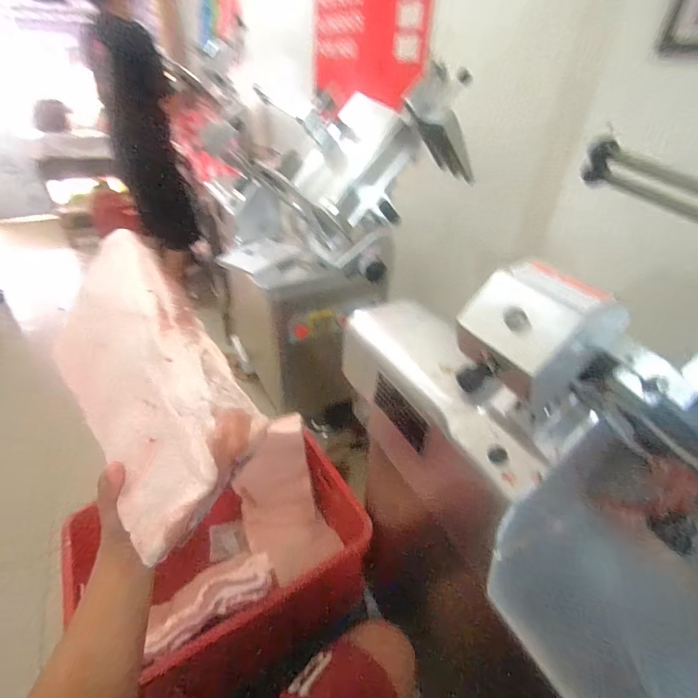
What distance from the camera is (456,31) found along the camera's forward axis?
1.159 meters

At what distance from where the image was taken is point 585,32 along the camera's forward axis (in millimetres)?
832

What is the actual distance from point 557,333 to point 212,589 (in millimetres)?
672

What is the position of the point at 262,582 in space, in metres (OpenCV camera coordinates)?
(-0.147, 0.398, 0.661)

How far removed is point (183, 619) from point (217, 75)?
273.7cm

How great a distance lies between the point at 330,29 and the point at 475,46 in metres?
0.917

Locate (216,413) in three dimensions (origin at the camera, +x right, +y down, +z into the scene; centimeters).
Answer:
(-10.8, 5.2, 31.6)

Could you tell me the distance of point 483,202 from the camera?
118.8 centimetres

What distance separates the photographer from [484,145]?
1178 mm

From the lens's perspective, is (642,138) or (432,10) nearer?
(642,138)

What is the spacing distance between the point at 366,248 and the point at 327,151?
347mm

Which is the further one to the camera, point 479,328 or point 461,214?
point 461,214

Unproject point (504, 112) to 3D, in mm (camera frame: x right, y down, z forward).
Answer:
(443, -677, 1110)

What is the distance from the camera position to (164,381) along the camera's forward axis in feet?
1.115

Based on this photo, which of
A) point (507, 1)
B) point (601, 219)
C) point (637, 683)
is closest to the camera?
point (637, 683)

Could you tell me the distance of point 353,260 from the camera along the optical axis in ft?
3.700

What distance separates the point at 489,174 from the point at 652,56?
497 mm

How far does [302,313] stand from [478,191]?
0.663 metres

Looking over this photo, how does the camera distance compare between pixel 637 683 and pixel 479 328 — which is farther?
pixel 637 683

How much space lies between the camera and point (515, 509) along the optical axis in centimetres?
40.6

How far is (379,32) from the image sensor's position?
1493 millimetres

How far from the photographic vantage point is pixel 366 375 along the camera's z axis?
2.024ft

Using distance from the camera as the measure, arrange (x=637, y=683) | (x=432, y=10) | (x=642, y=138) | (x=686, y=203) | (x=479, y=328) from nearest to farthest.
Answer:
(x=479, y=328)
(x=637, y=683)
(x=686, y=203)
(x=642, y=138)
(x=432, y=10)
